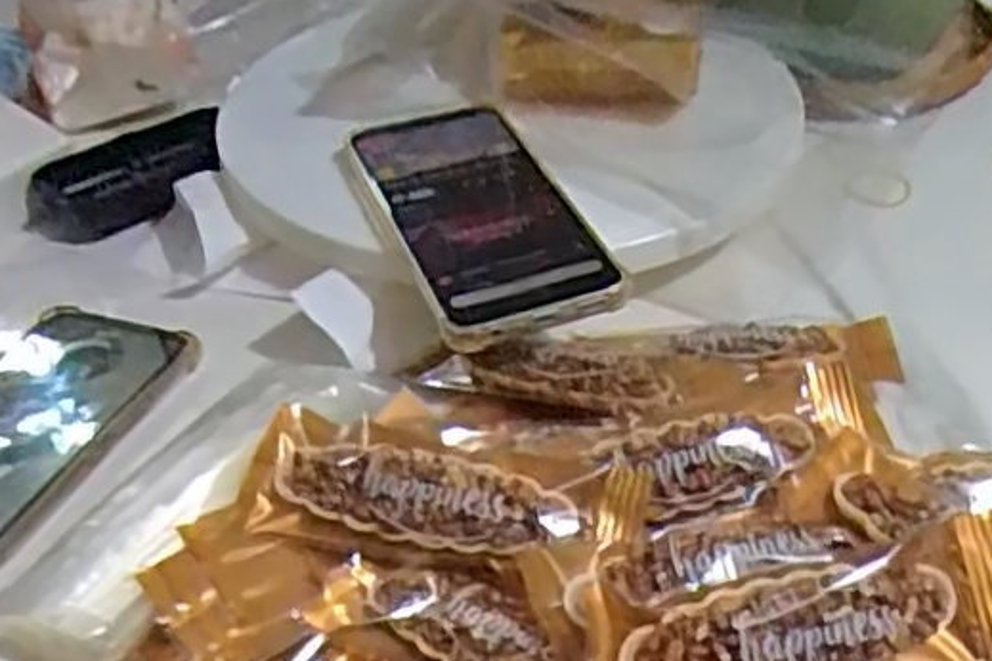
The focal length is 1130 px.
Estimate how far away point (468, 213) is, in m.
0.494
